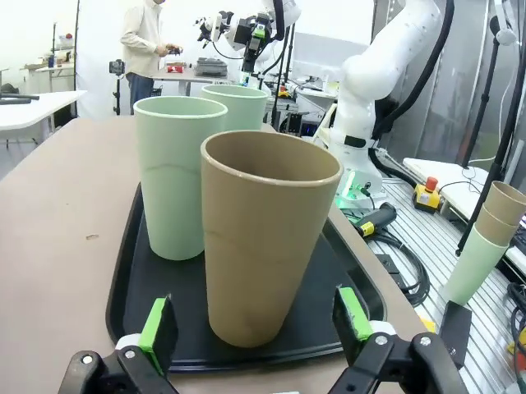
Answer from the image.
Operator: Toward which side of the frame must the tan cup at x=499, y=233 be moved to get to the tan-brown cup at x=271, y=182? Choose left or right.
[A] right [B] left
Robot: [B] left
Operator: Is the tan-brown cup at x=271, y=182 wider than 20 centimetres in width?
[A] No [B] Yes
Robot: [A] No
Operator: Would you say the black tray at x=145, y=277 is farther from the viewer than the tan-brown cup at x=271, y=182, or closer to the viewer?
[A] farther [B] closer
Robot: [A] farther
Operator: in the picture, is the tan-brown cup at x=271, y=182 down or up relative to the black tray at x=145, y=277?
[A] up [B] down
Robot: [A] up
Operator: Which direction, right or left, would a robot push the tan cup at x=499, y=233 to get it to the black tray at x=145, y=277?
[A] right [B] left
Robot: [B] left
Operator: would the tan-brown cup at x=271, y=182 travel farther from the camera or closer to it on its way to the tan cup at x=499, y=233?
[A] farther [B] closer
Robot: [A] farther
